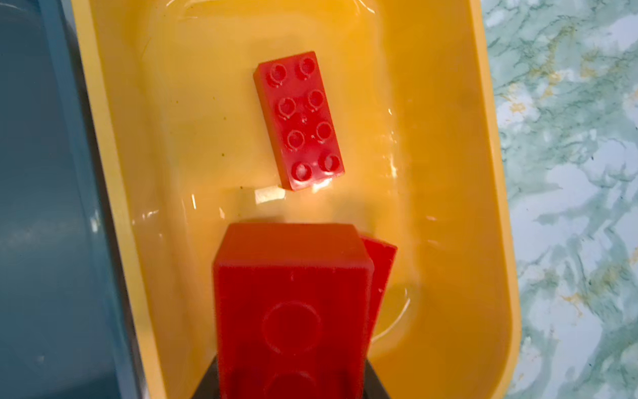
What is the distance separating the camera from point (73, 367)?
16.4cm

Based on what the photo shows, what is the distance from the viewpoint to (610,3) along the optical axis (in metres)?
0.274

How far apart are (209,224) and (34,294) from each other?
0.089 meters

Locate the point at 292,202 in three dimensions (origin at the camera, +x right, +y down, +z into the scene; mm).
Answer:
(-15, 1, 196)

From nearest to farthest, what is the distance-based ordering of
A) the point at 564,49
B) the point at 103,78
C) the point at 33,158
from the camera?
the point at 103,78 → the point at 33,158 → the point at 564,49

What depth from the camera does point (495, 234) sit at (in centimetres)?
17.0

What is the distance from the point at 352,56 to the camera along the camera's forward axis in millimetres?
200

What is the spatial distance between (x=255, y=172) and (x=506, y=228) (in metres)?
0.125

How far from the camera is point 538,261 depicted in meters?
0.265

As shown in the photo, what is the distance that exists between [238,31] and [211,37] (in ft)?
0.050

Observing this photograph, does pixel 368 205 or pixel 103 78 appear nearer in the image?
pixel 103 78

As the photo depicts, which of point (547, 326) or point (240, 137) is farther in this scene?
point (547, 326)

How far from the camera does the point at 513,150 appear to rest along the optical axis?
0.251 meters

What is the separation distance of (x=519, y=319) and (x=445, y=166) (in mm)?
76

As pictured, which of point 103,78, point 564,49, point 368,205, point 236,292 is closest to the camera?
point 236,292

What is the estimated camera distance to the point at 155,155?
0.156 meters

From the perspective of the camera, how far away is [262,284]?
2.65 inches

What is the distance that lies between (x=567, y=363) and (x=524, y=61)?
0.211 meters

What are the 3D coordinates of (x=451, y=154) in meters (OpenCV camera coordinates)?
(0.068, -0.023, 0.183)

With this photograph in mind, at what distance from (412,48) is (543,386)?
0.247 meters

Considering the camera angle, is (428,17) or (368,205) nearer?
(428,17)

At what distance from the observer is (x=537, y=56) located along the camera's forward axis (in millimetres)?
253

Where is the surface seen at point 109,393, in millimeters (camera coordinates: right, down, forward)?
(-107, 91, 170)
